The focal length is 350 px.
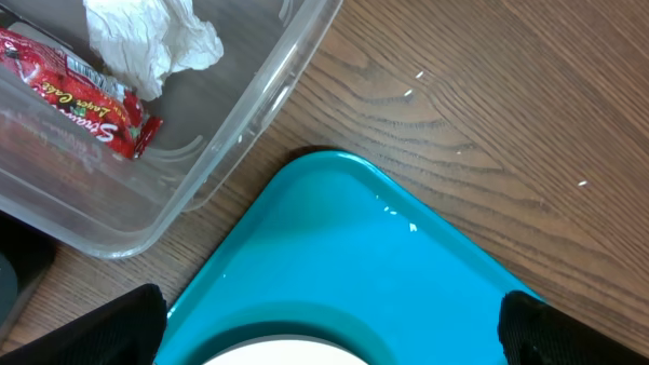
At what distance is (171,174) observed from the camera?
0.772 ft

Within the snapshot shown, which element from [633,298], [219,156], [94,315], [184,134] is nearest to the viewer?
[94,315]

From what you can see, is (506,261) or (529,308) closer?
(529,308)

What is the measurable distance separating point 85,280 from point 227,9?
205 millimetres

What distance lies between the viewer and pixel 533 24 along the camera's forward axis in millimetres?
248

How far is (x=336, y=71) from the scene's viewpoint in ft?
0.782

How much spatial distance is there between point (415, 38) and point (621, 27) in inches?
6.42

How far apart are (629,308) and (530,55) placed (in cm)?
24.2

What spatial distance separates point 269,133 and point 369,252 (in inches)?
4.44

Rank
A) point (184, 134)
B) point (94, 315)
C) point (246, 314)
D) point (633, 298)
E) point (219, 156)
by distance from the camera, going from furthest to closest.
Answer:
point (633, 298), point (246, 314), point (184, 134), point (219, 156), point (94, 315)

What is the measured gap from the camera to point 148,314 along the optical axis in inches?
3.49

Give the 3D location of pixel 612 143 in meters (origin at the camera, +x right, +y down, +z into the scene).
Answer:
(0.231, -0.032, 0.272)

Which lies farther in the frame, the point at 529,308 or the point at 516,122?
the point at 516,122

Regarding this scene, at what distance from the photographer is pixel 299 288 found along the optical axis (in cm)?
25.9

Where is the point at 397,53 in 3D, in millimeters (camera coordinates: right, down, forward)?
(51, -90, 241)

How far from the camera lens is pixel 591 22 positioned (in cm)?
25.2

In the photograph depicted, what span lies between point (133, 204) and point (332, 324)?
16.6cm

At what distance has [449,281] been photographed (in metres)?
0.273

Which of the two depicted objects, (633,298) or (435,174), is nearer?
(435,174)

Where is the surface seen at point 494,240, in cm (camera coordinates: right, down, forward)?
(13.5, 4.6, 27.4)

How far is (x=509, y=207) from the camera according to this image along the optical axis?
0.271 m

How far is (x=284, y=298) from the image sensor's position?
0.259 metres
